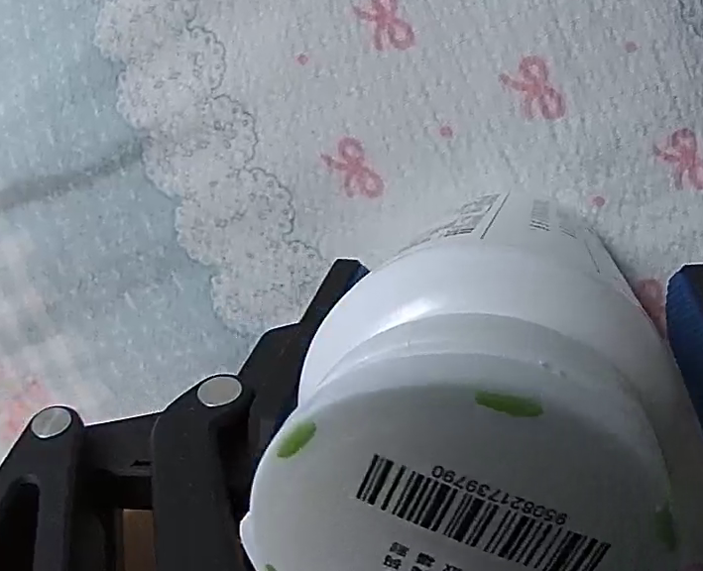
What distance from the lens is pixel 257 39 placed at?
14.8 cm

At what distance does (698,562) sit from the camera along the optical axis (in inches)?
5.77

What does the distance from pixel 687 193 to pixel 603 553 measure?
9.4cm

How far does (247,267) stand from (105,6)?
0.088 metres

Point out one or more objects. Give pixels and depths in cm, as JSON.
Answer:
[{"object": "white bottle", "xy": [484, 426], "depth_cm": 6.6}]

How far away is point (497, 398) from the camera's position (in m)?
0.066

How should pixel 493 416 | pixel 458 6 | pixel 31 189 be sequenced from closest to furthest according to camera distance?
1. pixel 493 416
2. pixel 458 6
3. pixel 31 189

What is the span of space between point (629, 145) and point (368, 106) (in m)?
0.063

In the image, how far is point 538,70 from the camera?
0.129 meters

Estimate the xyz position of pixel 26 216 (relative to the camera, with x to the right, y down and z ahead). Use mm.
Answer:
(-112, -15, 187)

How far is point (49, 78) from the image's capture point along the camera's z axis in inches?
6.81

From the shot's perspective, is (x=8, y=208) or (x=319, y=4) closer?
(x=319, y=4)

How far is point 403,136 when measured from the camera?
0.142 m

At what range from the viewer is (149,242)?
0.172 meters

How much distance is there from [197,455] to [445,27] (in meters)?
0.108

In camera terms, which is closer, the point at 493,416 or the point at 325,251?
the point at 493,416

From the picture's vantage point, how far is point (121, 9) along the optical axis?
16.0 cm

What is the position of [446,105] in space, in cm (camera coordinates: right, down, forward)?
(2.2, -4.2, 13.7)
